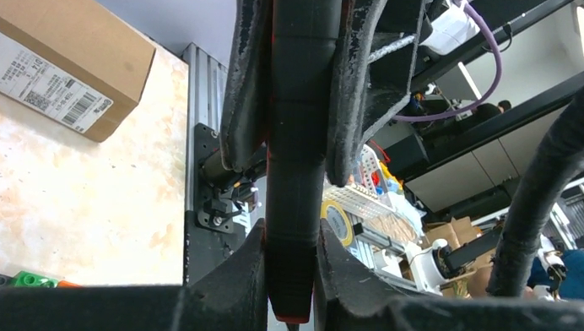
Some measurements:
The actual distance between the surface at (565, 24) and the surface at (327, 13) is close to 570.1 cm.
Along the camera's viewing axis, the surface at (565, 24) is 442.1 cm out.
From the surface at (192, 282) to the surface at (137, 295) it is 4.3 cm.
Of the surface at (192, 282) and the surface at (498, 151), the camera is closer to the surface at (192, 282).
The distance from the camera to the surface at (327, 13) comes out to 9.2 cm.
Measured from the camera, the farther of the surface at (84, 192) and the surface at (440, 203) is the surface at (440, 203).
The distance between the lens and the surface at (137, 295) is 4.0 cm.
